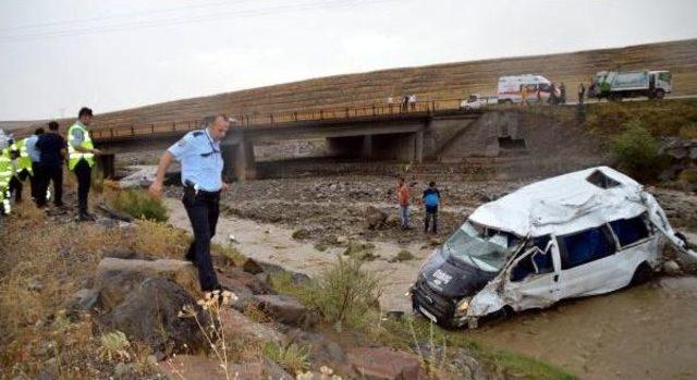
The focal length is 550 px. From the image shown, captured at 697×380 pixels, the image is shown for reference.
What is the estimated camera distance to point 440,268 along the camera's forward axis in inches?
408

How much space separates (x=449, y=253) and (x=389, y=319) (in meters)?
3.03

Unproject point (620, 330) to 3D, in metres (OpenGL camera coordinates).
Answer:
(4.82, -2.49, -9.77)

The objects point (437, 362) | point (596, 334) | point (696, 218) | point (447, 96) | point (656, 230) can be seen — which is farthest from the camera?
point (447, 96)

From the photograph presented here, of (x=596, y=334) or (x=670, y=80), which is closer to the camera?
(x=596, y=334)

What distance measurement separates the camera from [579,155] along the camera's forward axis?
31.4 metres

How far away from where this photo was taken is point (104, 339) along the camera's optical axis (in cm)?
414

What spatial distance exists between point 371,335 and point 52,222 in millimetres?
5722

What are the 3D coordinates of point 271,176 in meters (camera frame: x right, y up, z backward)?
(-5.57, 0.95, -40.00)

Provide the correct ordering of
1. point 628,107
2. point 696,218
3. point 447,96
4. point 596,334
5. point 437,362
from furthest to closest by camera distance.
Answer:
point 447,96 > point 628,107 > point 696,218 > point 596,334 > point 437,362

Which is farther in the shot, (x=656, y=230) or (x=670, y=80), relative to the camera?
(x=670, y=80)

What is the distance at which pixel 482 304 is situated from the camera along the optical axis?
952cm

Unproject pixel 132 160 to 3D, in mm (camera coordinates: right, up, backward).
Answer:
(-22132, 3010, -56406)

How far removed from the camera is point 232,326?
5055mm

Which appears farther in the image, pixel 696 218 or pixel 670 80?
pixel 670 80

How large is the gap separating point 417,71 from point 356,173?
3471 cm

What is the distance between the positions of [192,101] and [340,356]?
70381mm

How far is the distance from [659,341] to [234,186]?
95.7 ft

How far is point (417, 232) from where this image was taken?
19.8 m

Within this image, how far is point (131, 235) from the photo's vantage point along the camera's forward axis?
8.00m

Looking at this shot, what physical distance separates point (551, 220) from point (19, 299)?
348 inches

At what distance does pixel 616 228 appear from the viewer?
1101 cm

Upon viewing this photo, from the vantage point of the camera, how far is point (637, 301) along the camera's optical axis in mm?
10922
